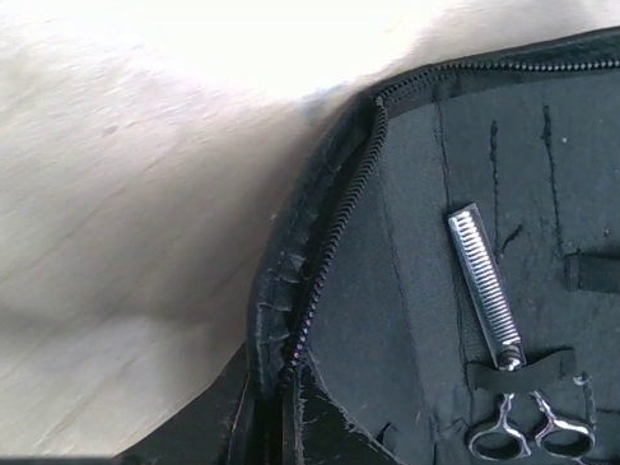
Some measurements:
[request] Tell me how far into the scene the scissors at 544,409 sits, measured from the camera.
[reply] It's about 9.2 in away.
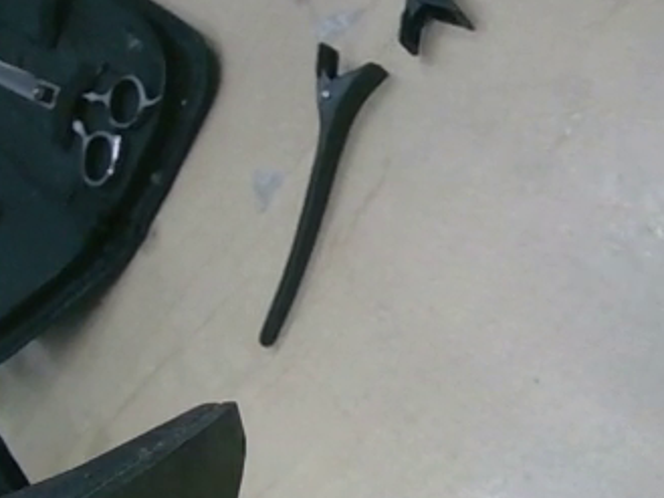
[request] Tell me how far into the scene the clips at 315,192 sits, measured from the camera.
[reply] It's about 13.4 in away.
